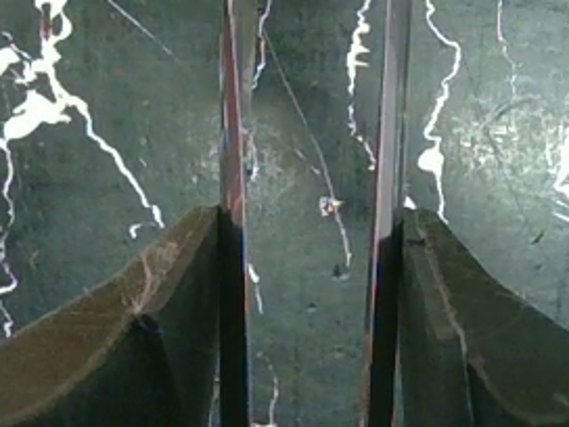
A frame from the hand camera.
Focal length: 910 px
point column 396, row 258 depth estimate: 6.0 in
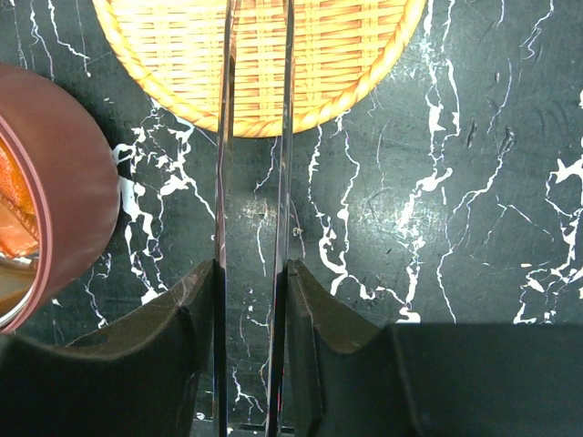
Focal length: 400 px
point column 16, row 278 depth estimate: 9.7 in
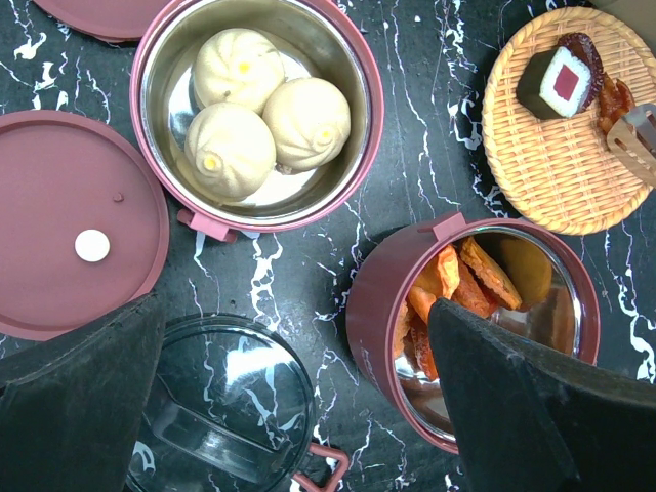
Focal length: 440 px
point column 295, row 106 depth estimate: 10.5 in
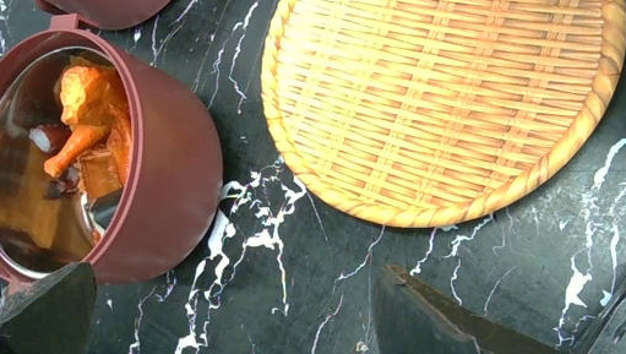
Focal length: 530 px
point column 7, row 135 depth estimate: 12.7 in
